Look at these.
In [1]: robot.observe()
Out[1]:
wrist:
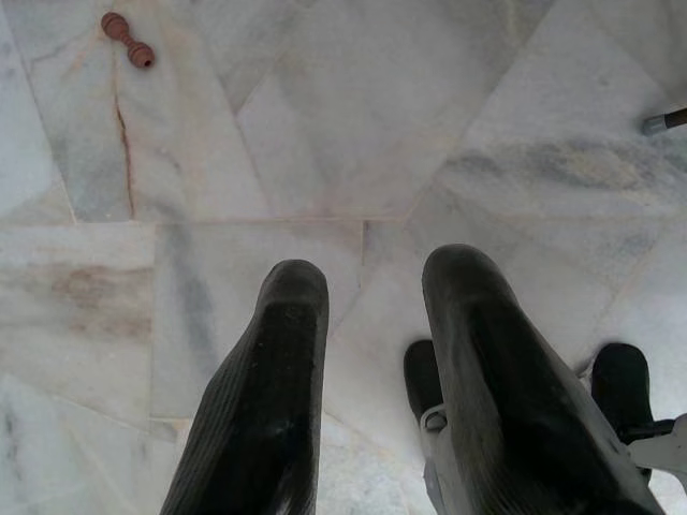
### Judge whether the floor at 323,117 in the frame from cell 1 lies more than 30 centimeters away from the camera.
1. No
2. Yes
2.

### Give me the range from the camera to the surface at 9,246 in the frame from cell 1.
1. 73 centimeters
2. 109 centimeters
1.

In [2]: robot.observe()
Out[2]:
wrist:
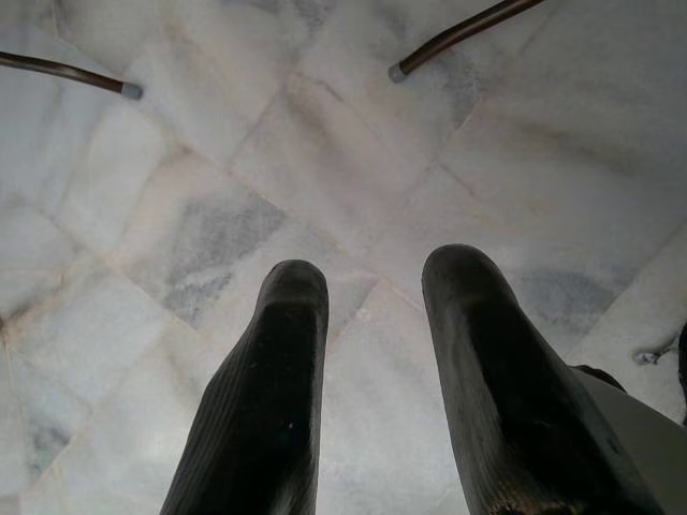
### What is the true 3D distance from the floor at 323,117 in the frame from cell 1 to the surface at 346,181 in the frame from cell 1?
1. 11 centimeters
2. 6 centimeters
1.

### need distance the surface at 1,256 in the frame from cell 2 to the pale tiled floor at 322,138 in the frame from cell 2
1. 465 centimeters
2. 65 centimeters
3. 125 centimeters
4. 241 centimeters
2.

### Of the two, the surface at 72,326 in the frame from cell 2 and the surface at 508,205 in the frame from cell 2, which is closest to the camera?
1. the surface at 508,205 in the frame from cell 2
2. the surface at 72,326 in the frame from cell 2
1.

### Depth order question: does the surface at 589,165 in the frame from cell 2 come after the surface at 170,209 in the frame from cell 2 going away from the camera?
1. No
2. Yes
1.

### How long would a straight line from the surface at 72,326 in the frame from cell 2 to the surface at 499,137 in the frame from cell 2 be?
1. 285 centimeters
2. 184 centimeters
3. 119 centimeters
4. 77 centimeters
4.

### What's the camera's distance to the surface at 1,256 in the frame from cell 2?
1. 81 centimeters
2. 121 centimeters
1.

